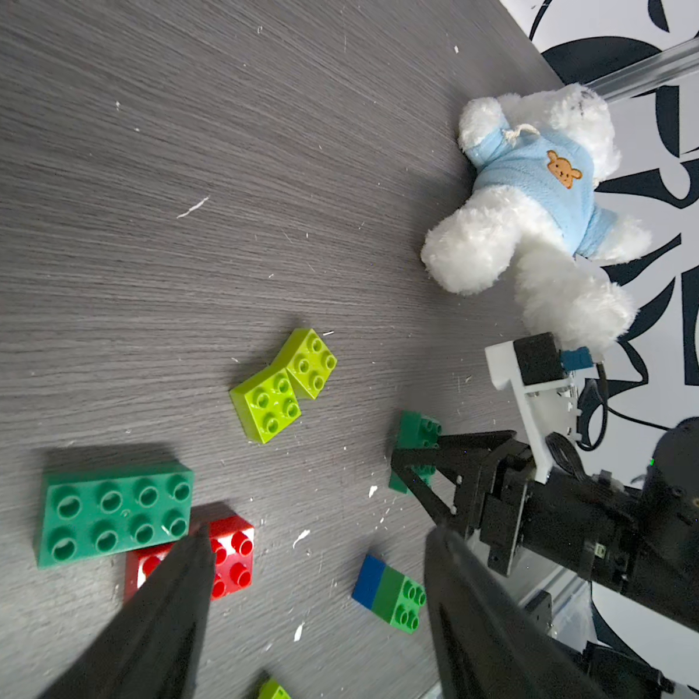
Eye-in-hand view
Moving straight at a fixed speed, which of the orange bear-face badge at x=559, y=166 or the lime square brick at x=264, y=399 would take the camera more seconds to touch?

the orange bear-face badge

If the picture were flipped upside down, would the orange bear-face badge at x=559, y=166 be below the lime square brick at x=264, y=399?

yes

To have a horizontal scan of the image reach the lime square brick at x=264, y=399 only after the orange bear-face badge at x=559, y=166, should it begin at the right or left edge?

right

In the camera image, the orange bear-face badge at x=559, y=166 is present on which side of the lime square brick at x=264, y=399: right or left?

right

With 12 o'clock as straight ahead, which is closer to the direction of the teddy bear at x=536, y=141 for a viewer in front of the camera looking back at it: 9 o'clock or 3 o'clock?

9 o'clock

